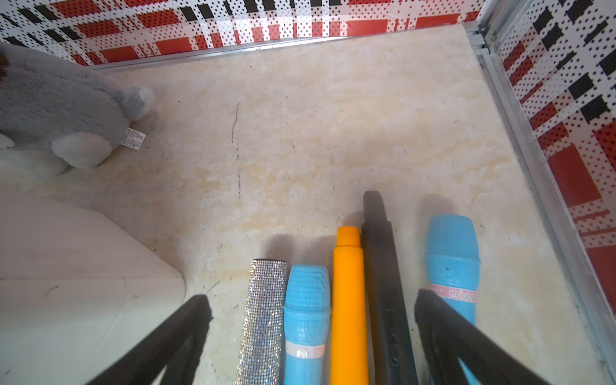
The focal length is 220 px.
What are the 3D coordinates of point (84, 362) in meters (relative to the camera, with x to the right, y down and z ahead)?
(-0.173, 0.124, 0.166)

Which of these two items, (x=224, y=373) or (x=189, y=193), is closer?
(x=224, y=373)

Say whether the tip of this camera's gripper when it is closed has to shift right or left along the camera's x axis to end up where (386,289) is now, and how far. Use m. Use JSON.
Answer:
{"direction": "right", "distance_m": 0.072}

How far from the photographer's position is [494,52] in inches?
13.90

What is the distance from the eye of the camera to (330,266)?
243 millimetres

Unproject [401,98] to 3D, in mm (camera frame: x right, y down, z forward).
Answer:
(133, -124, 312)

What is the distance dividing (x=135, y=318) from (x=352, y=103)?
337 millimetres

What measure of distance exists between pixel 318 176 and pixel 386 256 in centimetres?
12.2

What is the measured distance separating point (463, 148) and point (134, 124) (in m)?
0.484

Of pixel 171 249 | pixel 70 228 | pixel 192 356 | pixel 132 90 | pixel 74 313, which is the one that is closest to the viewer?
pixel 192 356

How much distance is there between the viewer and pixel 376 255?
0.214 meters

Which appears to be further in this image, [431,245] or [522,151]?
[522,151]

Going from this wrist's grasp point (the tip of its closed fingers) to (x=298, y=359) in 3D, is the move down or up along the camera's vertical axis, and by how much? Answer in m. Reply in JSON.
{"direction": "down", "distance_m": 0.087}

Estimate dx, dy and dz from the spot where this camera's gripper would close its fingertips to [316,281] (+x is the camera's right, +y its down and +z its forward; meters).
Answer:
(0.006, 0.030, 0.108)

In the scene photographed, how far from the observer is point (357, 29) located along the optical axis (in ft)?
1.248

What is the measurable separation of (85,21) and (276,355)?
0.575 meters

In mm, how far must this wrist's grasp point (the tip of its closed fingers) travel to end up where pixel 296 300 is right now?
113

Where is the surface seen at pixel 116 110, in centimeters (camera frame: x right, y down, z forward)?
(-27.4, -10.5, 30.5)

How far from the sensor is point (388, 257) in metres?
0.212

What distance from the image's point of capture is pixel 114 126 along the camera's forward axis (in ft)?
1.002

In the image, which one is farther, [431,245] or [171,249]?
[171,249]

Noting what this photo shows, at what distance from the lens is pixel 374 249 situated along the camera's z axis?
0.217m

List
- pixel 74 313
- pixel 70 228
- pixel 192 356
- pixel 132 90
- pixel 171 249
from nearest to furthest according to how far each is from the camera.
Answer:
pixel 192 356 → pixel 74 313 → pixel 70 228 → pixel 171 249 → pixel 132 90

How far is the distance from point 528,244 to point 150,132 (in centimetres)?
51.1

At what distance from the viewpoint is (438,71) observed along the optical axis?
1.051ft

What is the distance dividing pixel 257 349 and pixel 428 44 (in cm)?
44.7

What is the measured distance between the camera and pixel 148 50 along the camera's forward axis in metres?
0.419
